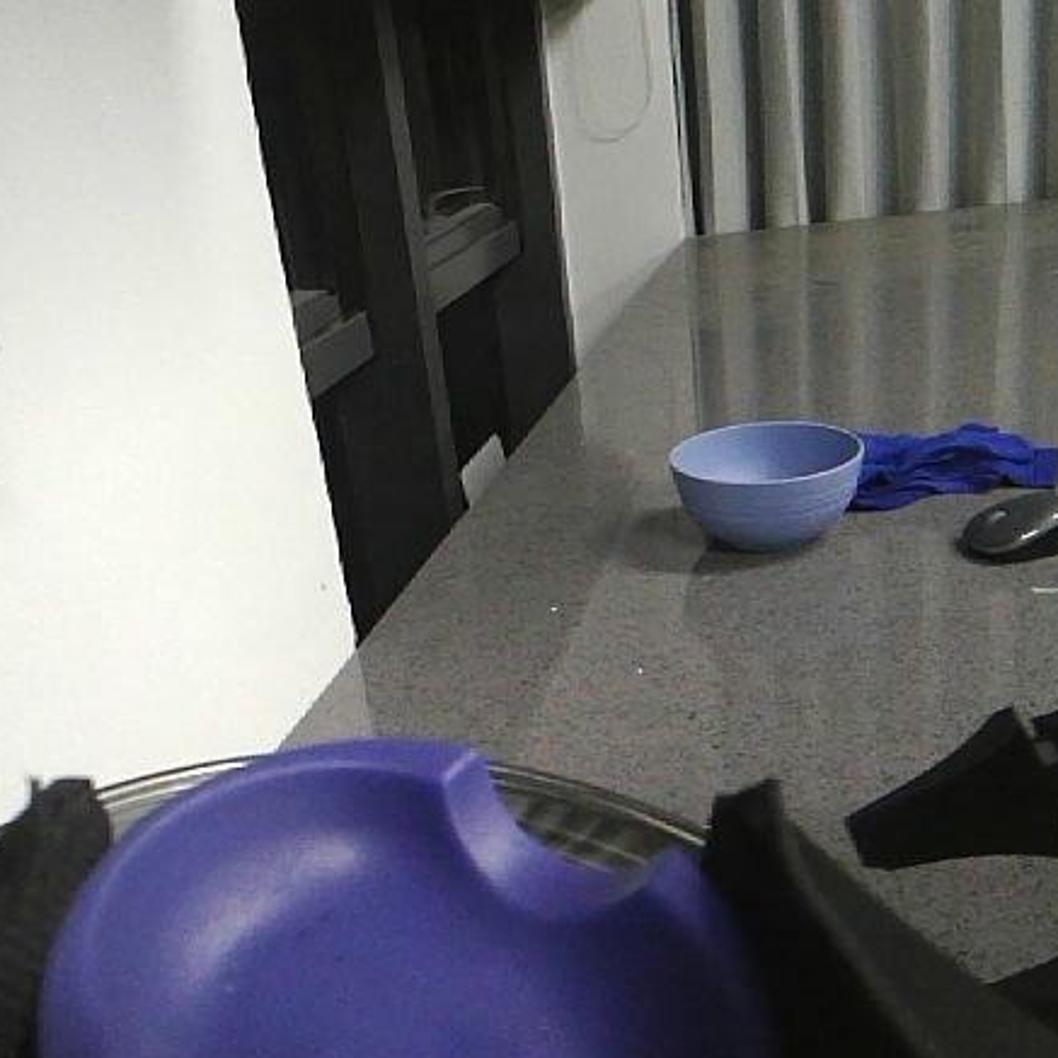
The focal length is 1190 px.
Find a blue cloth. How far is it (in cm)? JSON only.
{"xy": [957, 458], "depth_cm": 97.9}
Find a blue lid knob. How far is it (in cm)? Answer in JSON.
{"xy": [407, 972], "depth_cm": 9.2}
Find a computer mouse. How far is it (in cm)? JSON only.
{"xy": [1035, 519], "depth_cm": 84.4}
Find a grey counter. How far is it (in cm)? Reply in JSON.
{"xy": [800, 657], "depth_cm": 76.8}
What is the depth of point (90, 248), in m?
0.57
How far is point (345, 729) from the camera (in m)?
0.75
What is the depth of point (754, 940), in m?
0.09
